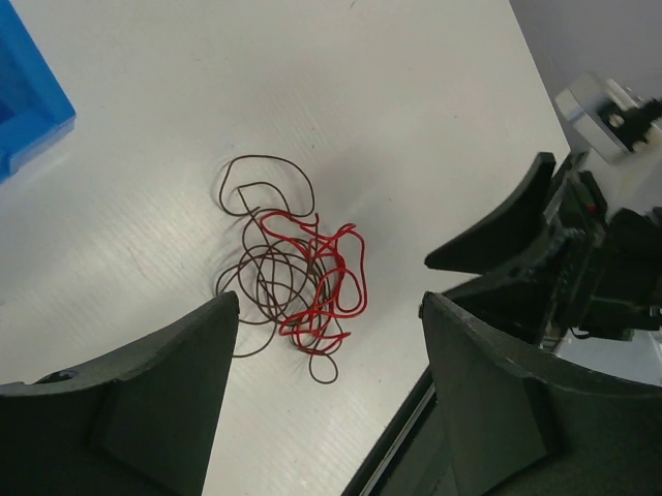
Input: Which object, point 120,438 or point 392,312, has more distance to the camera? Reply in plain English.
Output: That's point 392,312.
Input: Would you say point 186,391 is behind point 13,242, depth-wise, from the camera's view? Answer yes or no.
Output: no
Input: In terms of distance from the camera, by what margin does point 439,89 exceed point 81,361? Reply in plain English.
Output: 212 mm behind.
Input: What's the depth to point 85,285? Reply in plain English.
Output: The depth is 266 mm.
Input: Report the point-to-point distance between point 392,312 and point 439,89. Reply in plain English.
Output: Roughly 268 mm.
